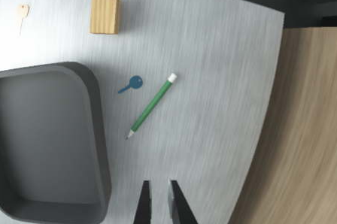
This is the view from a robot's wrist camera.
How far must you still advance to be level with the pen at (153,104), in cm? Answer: 22.5 centimetres
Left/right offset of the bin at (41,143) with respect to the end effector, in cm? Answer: 19.9 centimetres to the left
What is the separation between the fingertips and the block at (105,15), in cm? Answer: 24.4 centimetres
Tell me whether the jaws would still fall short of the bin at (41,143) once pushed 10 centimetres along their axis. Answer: yes
